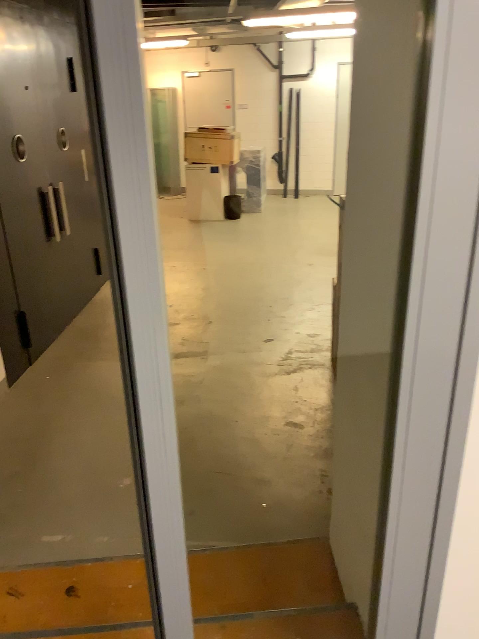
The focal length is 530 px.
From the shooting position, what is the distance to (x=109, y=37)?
0.69 m

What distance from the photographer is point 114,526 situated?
2.46 m

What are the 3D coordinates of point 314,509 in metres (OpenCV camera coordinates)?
(0.37, 0.95, 2.57)

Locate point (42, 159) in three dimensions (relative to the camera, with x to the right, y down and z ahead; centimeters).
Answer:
(-153, -120, 416)

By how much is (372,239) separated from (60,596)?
1662 millimetres

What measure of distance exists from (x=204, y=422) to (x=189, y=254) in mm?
1688

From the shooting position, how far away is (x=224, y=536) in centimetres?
238

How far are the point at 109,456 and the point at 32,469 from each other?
41 centimetres

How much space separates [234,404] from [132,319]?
2.69 meters

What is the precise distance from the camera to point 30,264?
13.0 feet

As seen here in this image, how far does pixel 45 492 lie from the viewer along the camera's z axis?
2703mm

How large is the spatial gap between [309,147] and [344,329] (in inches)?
62.9

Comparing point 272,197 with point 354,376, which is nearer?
point 354,376

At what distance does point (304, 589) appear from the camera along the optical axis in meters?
1.94

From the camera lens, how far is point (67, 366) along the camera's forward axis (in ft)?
13.1

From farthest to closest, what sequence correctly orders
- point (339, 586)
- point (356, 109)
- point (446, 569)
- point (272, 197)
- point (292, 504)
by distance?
1. point (272, 197)
2. point (292, 504)
3. point (339, 586)
4. point (356, 109)
5. point (446, 569)

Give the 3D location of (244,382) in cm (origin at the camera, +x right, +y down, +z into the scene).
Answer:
(4, 49, 371)

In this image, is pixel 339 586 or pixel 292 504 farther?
pixel 292 504

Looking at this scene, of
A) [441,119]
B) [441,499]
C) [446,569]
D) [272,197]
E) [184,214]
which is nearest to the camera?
[441,119]

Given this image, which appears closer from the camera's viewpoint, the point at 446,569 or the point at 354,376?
the point at 446,569

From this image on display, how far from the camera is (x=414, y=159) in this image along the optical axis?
2.79 ft

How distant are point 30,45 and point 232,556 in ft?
12.0

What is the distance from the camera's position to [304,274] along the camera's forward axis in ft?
10.4
